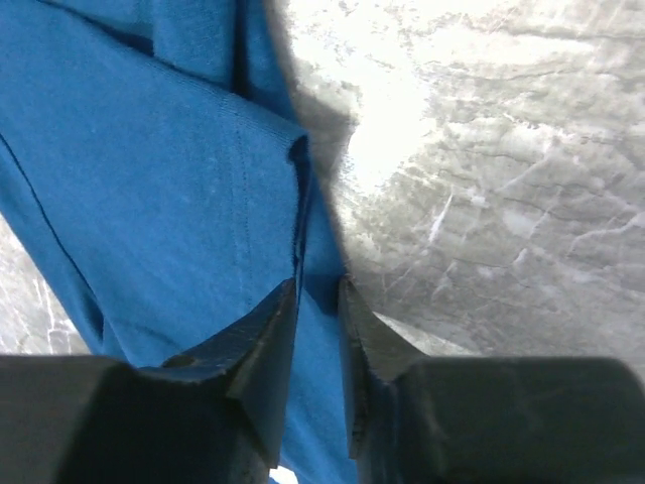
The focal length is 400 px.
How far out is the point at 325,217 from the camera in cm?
13.6

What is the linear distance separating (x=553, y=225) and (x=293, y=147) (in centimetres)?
7.5

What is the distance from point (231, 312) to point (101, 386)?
160 millimetres

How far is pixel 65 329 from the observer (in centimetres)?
34.6

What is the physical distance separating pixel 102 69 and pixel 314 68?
98mm

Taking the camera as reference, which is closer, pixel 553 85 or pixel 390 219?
pixel 553 85

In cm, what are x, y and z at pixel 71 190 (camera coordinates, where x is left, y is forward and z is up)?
(14.4, 21.8, 2.8)

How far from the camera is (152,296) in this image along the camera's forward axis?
0.22m

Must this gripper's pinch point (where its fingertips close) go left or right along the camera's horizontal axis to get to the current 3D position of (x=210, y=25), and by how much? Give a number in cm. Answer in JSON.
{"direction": "left", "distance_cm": 3.0}

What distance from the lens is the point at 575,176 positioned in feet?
0.31

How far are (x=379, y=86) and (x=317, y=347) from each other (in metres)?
0.11

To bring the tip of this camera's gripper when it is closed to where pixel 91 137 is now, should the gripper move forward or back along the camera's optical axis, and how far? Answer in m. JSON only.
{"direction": "forward", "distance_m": 0.036}

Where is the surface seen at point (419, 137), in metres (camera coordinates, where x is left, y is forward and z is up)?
(-0.024, 0.109, 0.028)

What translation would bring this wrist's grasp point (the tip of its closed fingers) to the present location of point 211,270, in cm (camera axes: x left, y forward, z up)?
(4.9, 3.2, 0.4)

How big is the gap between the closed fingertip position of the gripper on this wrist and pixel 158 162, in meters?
0.09

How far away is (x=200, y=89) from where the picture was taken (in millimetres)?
128

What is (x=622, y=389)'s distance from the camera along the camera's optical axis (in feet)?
0.10

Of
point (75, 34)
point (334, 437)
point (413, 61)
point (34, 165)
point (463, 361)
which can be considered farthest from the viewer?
point (34, 165)

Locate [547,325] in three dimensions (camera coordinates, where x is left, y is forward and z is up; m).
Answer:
(-0.064, 0.116, -0.025)

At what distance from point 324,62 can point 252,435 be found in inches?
3.77

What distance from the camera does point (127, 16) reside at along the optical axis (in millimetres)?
138

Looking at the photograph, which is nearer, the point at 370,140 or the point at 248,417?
the point at 248,417

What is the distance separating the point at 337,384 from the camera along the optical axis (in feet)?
0.56

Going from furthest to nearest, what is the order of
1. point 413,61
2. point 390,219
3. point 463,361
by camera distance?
point 390,219 → point 413,61 → point 463,361

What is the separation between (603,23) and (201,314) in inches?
7.63

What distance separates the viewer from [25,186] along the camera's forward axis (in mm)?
243

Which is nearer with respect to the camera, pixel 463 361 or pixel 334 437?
pixel 463 361
